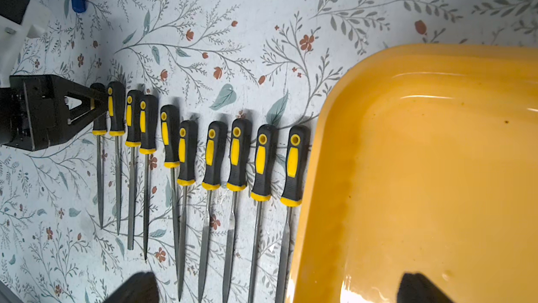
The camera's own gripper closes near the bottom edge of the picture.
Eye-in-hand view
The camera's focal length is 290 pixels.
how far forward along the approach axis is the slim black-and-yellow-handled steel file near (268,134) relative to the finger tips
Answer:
around 15.1 cm
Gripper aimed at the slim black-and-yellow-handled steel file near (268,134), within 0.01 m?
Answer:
no
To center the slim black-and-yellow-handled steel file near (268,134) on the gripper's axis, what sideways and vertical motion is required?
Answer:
left by 1.2 cm, down by 2.9 cm
